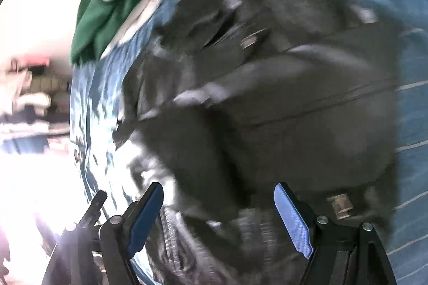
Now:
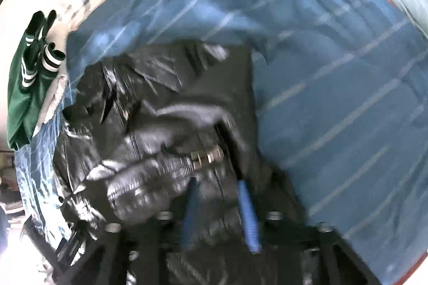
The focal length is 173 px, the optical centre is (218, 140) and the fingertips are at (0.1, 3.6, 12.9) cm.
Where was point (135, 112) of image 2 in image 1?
[261, 44]
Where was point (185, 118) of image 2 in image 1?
[327, 61]
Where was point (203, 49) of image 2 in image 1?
[347, 6]
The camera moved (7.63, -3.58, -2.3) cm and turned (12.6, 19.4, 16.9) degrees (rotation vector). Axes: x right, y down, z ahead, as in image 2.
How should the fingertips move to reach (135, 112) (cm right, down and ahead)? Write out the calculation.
Match in image 1: (261, 44)
Lens distortion: too large to triangulate
Estimated depth ≈ 22.3 cm
Right of the camera ≈ -11.9 cm
Down from the camera ≈ -4.0 cm
Offset = (right, down, depth) - fingertips = (-11.9, -4.0, 22.3) - (0.1, 3.6, 12.9) = (-12.0, -7.6, 9.4) cm
Between the fingers? no
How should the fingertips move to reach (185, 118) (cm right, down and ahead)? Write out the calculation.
Match in image 1: (327, 61)
Lens distortion: too large to triangulate
Estimated depth ≈ 18.8 cm
Right of the camera ≈ -3.7 cm
Down from the camera ≈ -2.5 cm
Offset = (right, down, depth) - fingertips = (-3.7, -2.5, 18.8) - (0.1, 3.6, 12.9) = (-3.8, -6.1, 5.9) cm
Between the fingers? no
